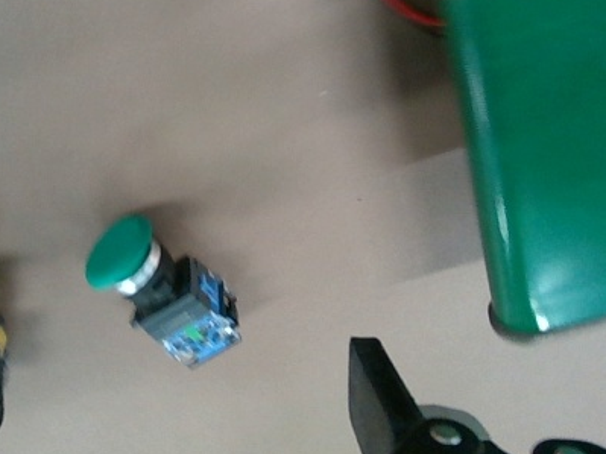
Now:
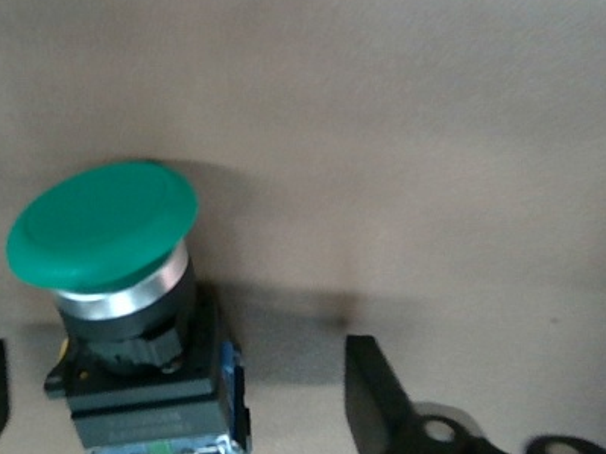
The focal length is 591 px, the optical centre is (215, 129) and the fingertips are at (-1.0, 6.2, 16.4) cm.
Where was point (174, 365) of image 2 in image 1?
[173, 294]
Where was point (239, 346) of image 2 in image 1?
[216, 273]
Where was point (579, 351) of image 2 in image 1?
[381, 208]
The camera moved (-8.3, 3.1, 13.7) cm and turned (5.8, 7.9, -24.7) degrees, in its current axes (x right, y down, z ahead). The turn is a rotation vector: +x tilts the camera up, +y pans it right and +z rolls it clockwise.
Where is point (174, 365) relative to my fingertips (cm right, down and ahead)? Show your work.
Same point in image 1: (173, 294)
Lens distortion: small
Without the rotation = (173, 294) rotated by (-5.8, -7.9, 24.7) degrees = (6, 311)
Disparity in x = 6 - 174 = -168 px
Pixels from centre = 6 - 215 = -209 px
Depth = (focal length * move right - pixels from centre * move ahead) / disparity = (591 * (-8.3) - (-209) * 13.7) / (-168) = (-4905.3 - (-2863.3)) / (-168) = -2042 / (-168) = 12.2 cm
Right of the camera = (x - centre x) * depth / focal length = (174 - 215) * 12.2 / 591 = -0.8 cm
Down from the camera = (y - centre y) * depth / focal length = (365 - 129) * 12.2 / 591 = 4.9 cm
Offset = (right, down, depth) - fingertips = (-0.8, 4.9, 12.2) - (-1.0, 6.2, 16.4) = (0.2, -1.3, -4.2) cm
Would closing now pinch that exact spot? maybe
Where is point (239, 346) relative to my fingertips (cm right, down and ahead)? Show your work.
Same point in image 1: (216, 273)
Lens distortion: small
Without the rotation = (216, 273) rotated by (-5.8, -7.9, 24.7) degrees = (59, 308)
Disparity in x = 59 - 239 = -180 px
Pixels from centre = 59 - 215 = -156 px
Depth = (focal length * move right - pixels from centre * move ahead) / disparity = (591 * (-8.3) - (-156) * 13.7) / (-180) = (-4905.3 - (-2137.2)) / (-180) = -2768.1 / (-180) = 15.4 cm
Right of the camera = (x - centre x) * depth / focal length = (239 - 215) * 15.4 / 591 = 0.6 cm
Down from the camera = (y - centre y) * depth / focal length = (346 - 129) * 15.4 / 591 = 5.7 cm
Offset = (right, down, depth) - fingertips = (0.6, 5.7, 15.4) - (-1.0, 6.2, 16.4) = (1.6, -0.5, -1.0) cm
Would closing now pinch that exact spot? yes
